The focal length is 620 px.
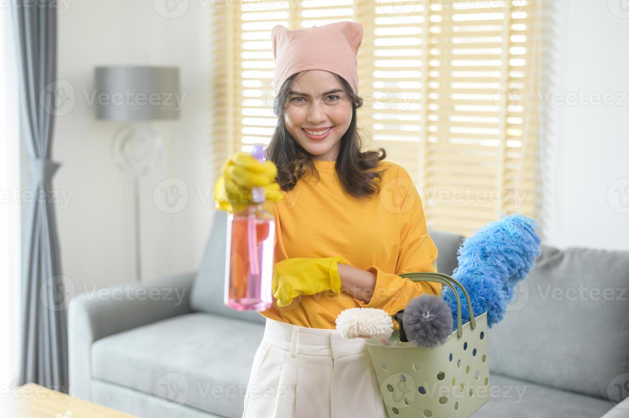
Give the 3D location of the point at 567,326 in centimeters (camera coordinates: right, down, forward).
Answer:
(87, 41, 214)

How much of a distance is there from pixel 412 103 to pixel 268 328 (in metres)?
1.83

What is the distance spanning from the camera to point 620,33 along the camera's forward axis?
2354 mm

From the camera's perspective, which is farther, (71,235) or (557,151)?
(71,235)

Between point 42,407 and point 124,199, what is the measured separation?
5.46 ft

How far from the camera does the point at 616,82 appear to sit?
2379 mm

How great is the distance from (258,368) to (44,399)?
116 centimetres

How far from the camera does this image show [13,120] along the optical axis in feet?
9.58

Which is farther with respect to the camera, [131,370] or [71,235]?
[71,235]

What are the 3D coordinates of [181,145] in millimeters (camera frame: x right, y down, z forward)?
(-805, -385, 3773)

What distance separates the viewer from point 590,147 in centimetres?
247

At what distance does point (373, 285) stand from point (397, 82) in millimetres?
1885

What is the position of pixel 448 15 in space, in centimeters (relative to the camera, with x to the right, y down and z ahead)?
(59, -86, 274)

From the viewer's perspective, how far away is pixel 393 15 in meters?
2.91

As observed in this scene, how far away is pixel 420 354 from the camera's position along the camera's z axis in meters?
1.08

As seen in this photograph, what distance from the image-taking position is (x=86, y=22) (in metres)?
3.23

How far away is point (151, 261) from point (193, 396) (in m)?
1.53

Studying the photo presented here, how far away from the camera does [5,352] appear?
9.69 feet

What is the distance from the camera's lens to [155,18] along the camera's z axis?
11.8 ft

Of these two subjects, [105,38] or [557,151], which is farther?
[105,38]

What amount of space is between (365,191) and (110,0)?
2.60 m
